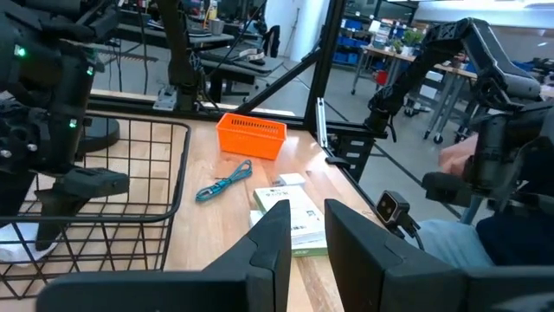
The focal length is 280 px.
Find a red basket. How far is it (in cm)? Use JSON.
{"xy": [253, 137], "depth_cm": 62.1}
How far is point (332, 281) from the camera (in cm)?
36.0
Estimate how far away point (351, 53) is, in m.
4.93
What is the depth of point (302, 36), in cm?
431.3
